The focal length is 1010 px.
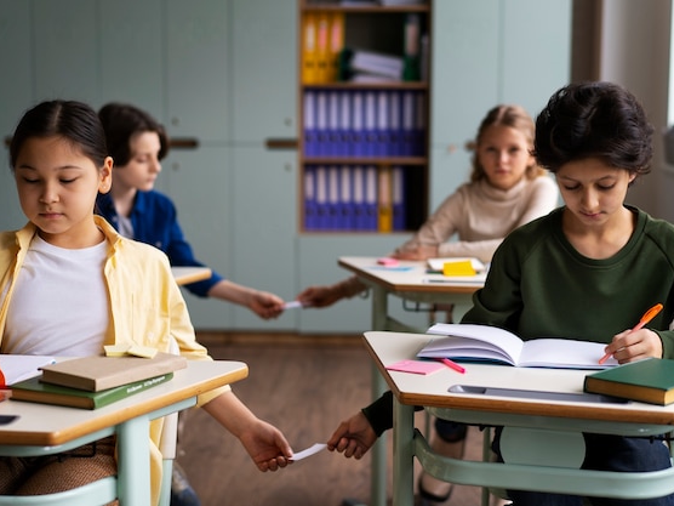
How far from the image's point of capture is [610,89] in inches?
75.3

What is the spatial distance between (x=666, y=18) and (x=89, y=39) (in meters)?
2.97

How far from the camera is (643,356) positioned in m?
1.74

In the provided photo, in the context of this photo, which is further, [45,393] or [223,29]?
[223,29]

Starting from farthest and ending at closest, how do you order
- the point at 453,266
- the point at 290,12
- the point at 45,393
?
the point at 290,12 → the point at 453,266 → the point at 45,393

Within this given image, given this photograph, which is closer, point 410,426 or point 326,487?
point 410,426

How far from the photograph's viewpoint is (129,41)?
17.6 feet

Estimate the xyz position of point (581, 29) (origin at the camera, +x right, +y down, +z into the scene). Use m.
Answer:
(1.34, -1.23, 5.56)

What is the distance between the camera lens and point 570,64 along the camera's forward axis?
18.3 feet

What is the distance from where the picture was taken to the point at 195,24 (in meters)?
5.32

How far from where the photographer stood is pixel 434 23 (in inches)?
207

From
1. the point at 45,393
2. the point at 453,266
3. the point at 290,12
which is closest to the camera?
the point at 45,393

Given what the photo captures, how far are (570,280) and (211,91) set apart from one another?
3.69 m

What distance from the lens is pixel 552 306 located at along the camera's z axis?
6.52 ft

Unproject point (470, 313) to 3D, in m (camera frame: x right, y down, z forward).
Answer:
(0.27, 0.12, 2.06)

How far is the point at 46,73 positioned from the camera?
5413mm

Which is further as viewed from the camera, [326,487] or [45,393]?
[326,487]

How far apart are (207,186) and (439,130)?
1.27 metres

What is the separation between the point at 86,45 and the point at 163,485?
12.9 ft

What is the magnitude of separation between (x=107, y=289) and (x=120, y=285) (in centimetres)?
3

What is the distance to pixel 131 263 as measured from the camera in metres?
2.01

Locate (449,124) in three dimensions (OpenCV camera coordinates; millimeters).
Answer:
(592, -679, 5329)

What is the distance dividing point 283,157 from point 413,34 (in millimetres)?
957
